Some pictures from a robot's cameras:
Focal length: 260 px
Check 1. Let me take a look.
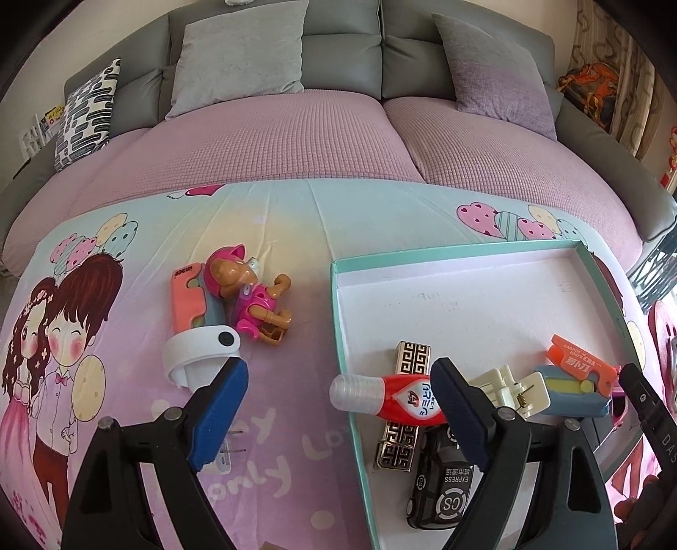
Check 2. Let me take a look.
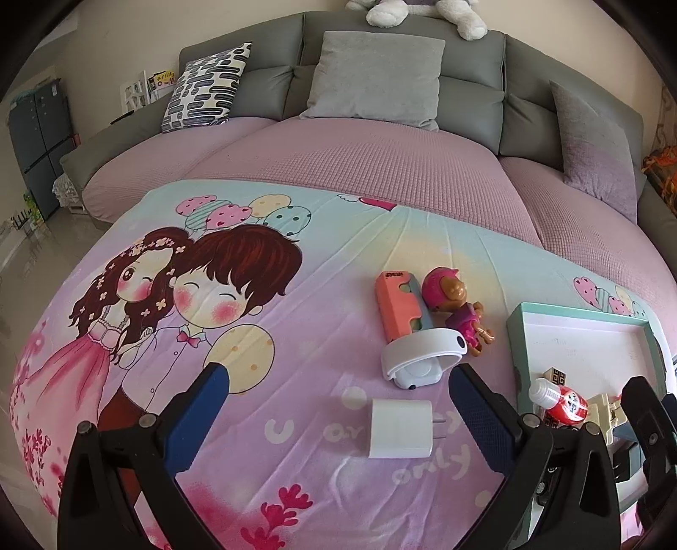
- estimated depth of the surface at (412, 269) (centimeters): 25.5
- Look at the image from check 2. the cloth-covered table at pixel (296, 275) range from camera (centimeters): 24.9
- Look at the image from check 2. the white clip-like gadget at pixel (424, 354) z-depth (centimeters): 15.7
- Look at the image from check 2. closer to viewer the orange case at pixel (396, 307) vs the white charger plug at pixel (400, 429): white charger plug
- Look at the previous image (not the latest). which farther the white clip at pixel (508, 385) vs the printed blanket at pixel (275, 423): printed blanket
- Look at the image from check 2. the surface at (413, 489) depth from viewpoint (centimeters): 13.5
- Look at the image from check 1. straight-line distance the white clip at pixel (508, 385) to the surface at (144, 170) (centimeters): 56.8
